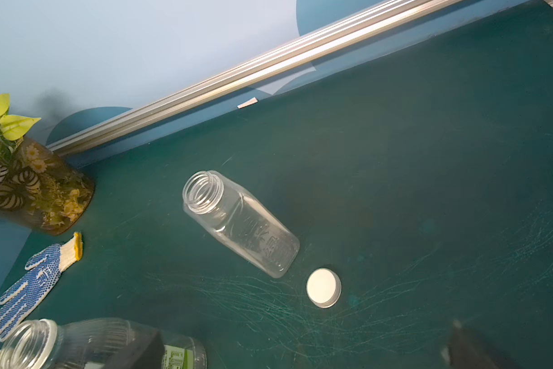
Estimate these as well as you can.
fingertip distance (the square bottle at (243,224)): 9.1 inches.
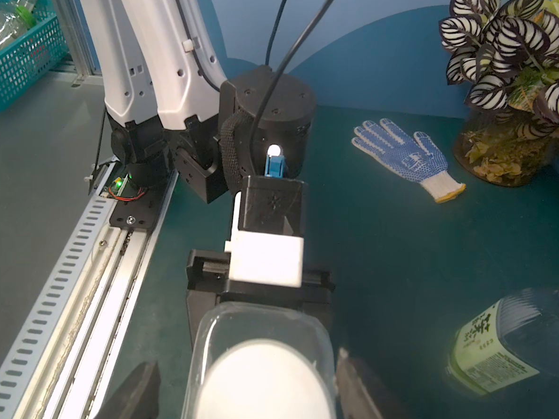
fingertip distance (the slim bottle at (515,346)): 12.4 inches.
